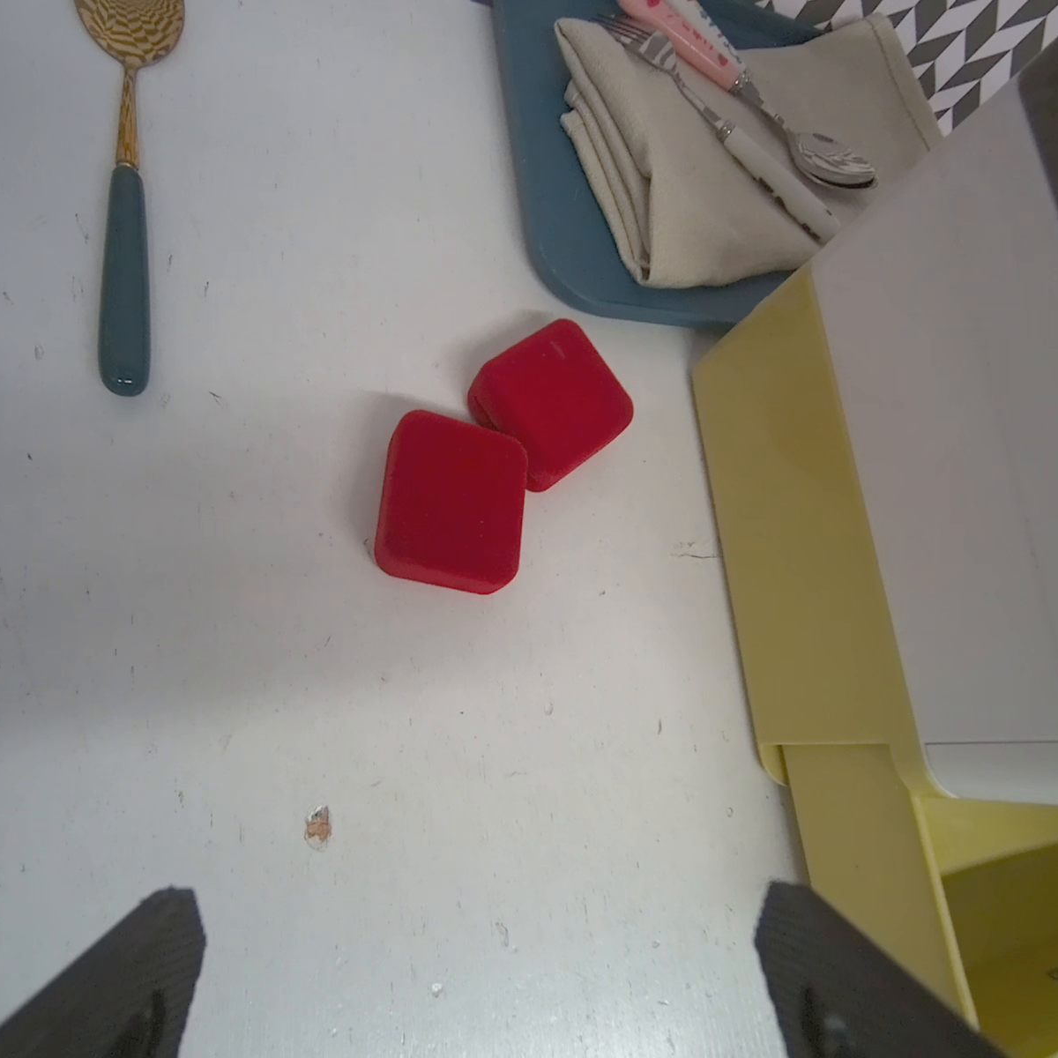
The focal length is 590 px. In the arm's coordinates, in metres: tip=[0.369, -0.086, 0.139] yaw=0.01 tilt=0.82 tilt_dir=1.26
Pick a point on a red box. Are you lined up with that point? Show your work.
Red box: pixel (549, 394)
Where the gripper would land, going straight down: (329, 819)
Offset right in the image ≈ 0.084 m
Offset up in the image ≈ 0.163 m
Image right, in the arm's axes = (cos(yaw), sin(yaw)) = (cos(0.01), sin(0.01)) = (1.000, 0.010)
Image up, in the arm's axes = (-sin(yaw), cos(yaw)) = (-0.010, 1.000)
Move = offset right × image right + offset up × image up = 0.084 × (1.000, 0.010) + 0.163 × (-0.010, 1.000) = (0.082, 0.164) m
New position = tip + move = (0.369, -0.086) + (0.082, 0.164) = (0.451, 0.078) m
Length of the move = √(0.082² + 0.164²) = 0.183 m
Lined up (within 0.02 m)? 0.183 ≥ 0.02, so no
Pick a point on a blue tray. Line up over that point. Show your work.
Blue tray: pixel (572, 251)
Where the gripper would land, going straight down: (329, 819)
Offset right in the image ≈ 0.106 m
Offset up in the image ≈ 0.250 m
Image right, in the arm's axes = (cos(yaw), sin(yaw)) = (cos(0.01), sin(0.01)) = (1.000, 0.010)
Image up, in the arm's axes = (-sin(yaw), cos(yaw)) = (-0.010, 1.000)
Move = offset right × image right + offset up × image up = 0.106 × (1.000, 0.010) + 0.250 × (-0.010, 1.000) = (0.103, 0.251) m
New position = tip + move = (0.369, -0.086) + (0.103, 0.251) = (0.472, 0.165) m
Length of the move = √(0.103² + 0.251²) = 0.271 m
Lined up already (within 0.02 m)? 0.271 ≥ 0.02, so no
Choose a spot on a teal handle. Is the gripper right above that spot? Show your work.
Teal handle: pixel (126, 321)
Where the gripper would land, going straight down: (329, 819)
Offset right in the image ≈ -0.087 m
Offset up in the image ≈ 0.165 m
Image right, in the arm's axes = (cos(yaw), sin(yaw)) = (cos(0.01), sin(0.01)) = (1.000, 0.010)
Image up, in the arm's axes = (-sin(yaw), cos(yaw)) = (-0.010, 1.000)
Move = offset right × image right + offset up × image up = -0.087 × (1.000, 0.010) + 0.165 × (-0.010, 1.000) = (-0.089, 0.164) m
New position = tip + move = (0.369, -0.086) + (-0.089, 0.164) = (0.280, 0.078) m
Length of the move = √((-0.089)² + 0.164²) = 0.187 m
Lined up (within 0.02 m)? 0.187 ≥ 0.02, so no
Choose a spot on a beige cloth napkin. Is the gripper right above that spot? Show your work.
Beige cloth napkin: pixel (696, 222)
Where the gripper would land, going straight down: (329, 819)
Offset right in the image ≈ 0.167 m
Offset up in the image ≈ 0.267 m
Image right, in the arm's axes = (cos(yaw), sin(yaw)) = (cos(0.01), sin(0.01)) = (1.000, 0.010)
Image up, in the arm's axes = (-sin(yaw), cos(yaw)) = (-0.010, 1.000)
Move = offset right × image right + offset up × image up = 0.167 × (1.000, 0.010) + 0.267 × (-0.010, 1.000) = (0.164, 0.269) m
New position = tip + move = (0.369, -0.086) + (0.164, 0.269) = (0.533, 0.183) m
Length of the move = √(0.164² + 0.269²) = 0.315 m
Lined up (within 0.02 m)? 0.315 ≥ 0.02, so no
